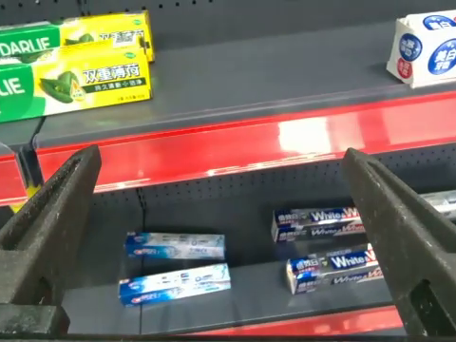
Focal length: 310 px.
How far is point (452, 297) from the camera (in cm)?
6.9
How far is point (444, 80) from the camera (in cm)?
23.5
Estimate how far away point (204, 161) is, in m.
0.257
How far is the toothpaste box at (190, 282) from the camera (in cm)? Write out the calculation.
Real size: about 21.2 cm
Opposite edges: (118, 294), (229, 276)
Apparent size = sqrt((229 - 118)^2 + (294 - 276)^2) = 112 px
Distance from the camera = focal length * real size / apparent size = 310 * 21.2 / 112 = 58.7 cm
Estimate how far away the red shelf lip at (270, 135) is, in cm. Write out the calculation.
Real size: about 4.2 cm
Opposite edges: (268, 116), (275, 166)
Apparent size = sqrt((275 - 268)^2 + (166 - 116)^2) = 50 px
Distance from the camera = focal length * real size / apparent size = 310 * 4.2 / 50 = 26.0 cm
